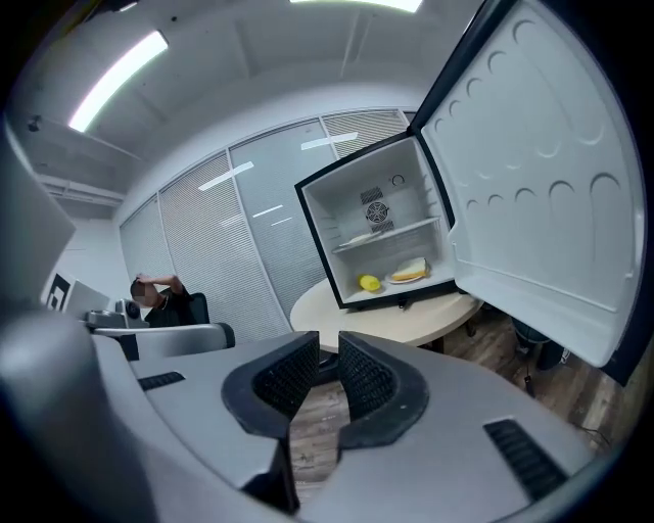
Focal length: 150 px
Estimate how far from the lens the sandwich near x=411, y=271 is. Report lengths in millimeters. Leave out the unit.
446
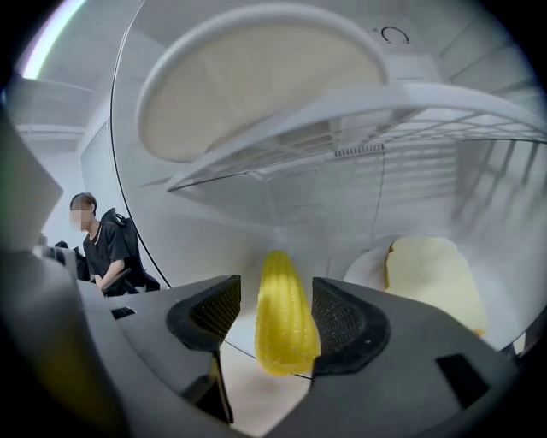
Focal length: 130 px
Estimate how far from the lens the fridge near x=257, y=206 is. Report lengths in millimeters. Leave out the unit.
207
